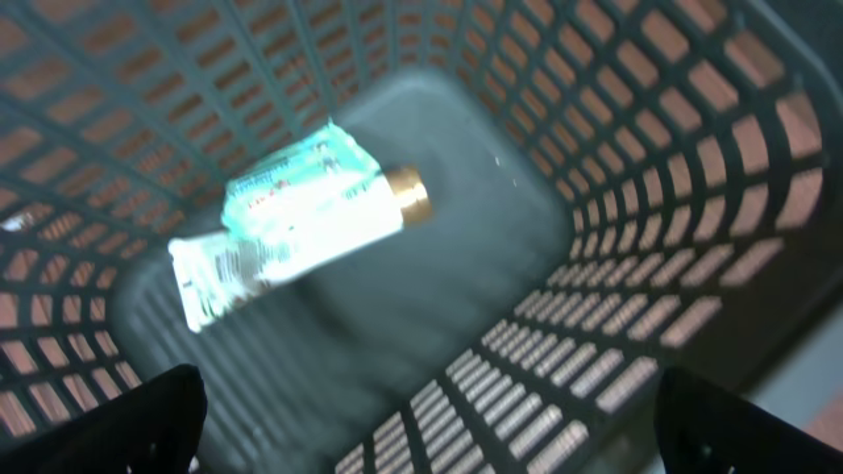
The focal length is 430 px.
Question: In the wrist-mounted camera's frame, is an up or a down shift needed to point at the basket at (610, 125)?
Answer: Up.

